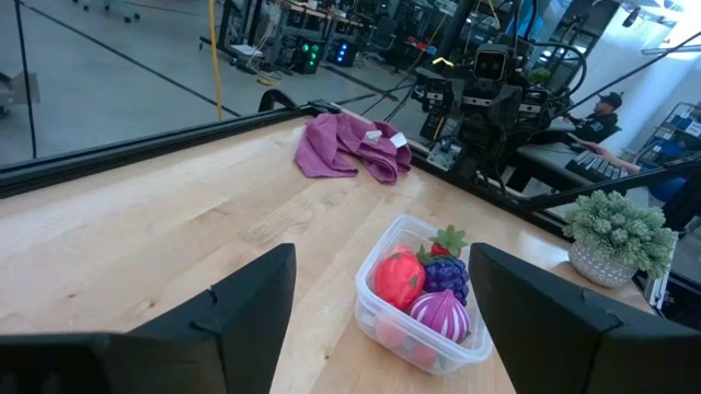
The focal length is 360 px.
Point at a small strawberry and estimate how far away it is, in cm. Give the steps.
Position in the image: (449, 242)
Edges: (447, 228), (449, 255)
Span in pixels = √((449 − 447)² + (255 − 228)²) = 27 px
Actual span ≈ 3.1 cm
Depth = focal length × actual span ÷ span in pixels = 360 × 3.1 ÷ 27 = 41.3 cm
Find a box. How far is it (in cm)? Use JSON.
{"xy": [410, 233], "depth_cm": 41.5}
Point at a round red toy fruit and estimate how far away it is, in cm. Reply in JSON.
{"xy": [400, 275], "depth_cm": 33.2}
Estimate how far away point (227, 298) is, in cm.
7.0
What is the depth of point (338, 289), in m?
0.348
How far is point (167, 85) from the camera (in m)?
2.776
